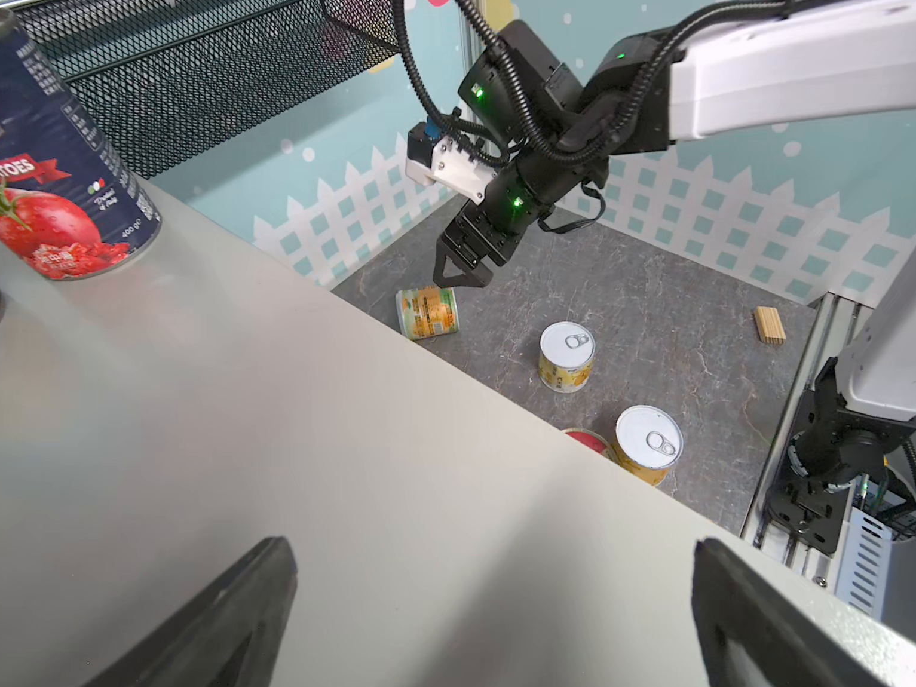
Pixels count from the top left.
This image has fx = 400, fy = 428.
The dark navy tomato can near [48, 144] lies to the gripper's left.
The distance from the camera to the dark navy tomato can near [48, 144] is 201 mm.
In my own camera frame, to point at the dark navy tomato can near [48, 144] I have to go up.
